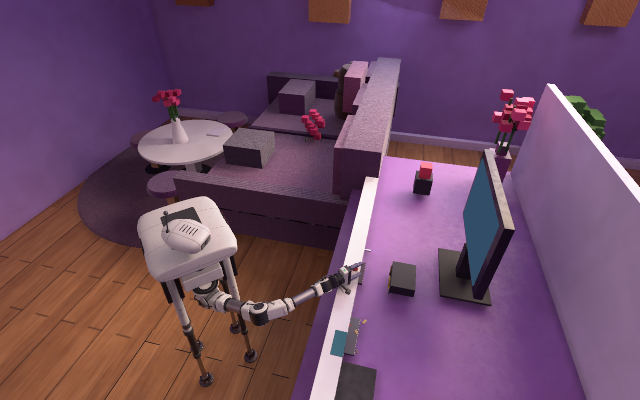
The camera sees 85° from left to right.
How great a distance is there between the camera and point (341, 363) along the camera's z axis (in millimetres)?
1586

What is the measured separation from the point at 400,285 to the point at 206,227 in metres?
1.041

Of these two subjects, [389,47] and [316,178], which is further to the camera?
[389,47]

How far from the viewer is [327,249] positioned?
3418 millimetres

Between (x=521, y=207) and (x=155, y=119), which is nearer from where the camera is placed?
(x=521, y=207)

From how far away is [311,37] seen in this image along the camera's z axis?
481.6 cm

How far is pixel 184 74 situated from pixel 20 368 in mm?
4488

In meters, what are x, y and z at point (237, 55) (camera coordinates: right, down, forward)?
(-1.237, -2.167, 5.225)

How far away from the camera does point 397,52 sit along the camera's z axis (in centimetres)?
466.7

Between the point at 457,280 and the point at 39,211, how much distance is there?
4.401m

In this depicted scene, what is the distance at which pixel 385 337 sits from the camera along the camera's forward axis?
1.717 metres

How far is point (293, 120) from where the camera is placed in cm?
443.3

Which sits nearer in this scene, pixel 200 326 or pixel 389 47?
pixel 200 326

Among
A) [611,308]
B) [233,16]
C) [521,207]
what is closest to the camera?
[611,308]

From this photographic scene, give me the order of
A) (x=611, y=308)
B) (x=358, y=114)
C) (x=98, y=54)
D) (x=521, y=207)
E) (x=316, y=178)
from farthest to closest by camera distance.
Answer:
(x=98, y=54)
(x=316, y=178)
(x=358, y=114)
(x=521, y=207)
(x=611, y=308)

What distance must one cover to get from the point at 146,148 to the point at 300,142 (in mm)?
1794

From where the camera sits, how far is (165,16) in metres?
5.133

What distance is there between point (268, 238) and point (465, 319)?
2.159 metres

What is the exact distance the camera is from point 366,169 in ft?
8.958

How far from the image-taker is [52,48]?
378.2 centimetres

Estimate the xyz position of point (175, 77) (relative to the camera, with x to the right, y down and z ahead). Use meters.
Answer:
(-2.364, -2.004, 5.700)

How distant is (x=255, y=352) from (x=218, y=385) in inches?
12.82

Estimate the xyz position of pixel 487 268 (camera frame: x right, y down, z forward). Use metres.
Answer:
(0.713, 0.292, 1.484)
